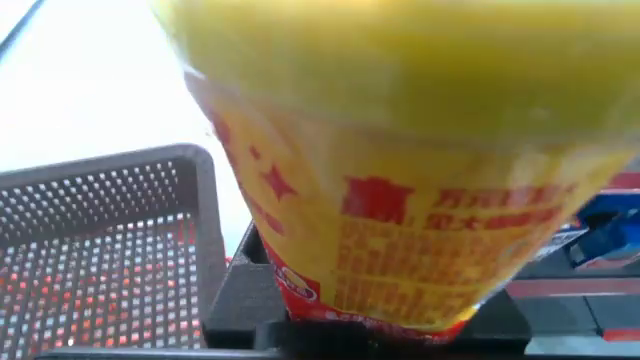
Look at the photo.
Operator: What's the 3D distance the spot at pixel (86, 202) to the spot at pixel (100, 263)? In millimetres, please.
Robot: 64
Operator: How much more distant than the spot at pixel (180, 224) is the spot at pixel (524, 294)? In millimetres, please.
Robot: 248
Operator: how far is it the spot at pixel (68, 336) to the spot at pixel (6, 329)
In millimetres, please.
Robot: 58
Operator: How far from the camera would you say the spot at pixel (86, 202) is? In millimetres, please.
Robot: 326
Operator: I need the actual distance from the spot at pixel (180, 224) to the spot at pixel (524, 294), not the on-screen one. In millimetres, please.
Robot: 607
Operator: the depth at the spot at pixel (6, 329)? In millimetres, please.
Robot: 296
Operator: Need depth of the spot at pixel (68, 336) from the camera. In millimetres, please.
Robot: 293
